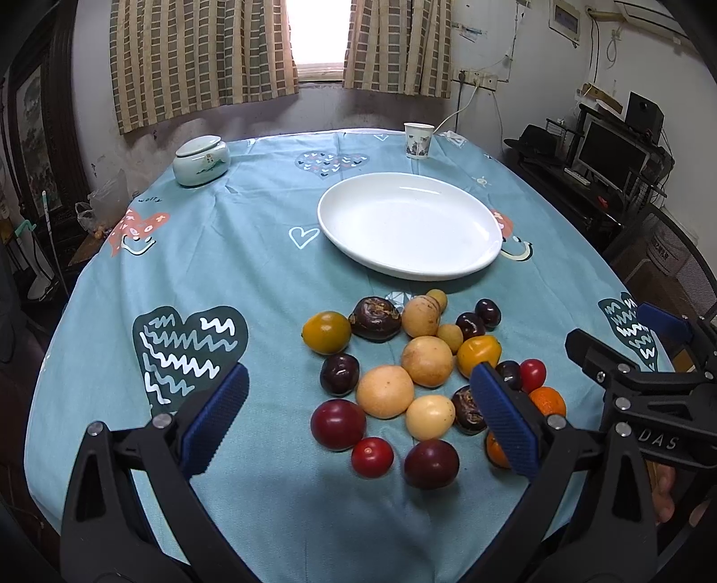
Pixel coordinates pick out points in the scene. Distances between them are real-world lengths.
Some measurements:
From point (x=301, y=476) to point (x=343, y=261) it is 24.0 centimetres.
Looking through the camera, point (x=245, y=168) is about 53.9 centimetres away.
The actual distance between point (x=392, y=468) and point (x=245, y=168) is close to 60.6 centimetres.
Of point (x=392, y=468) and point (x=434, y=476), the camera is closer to point (x=434, y=476).
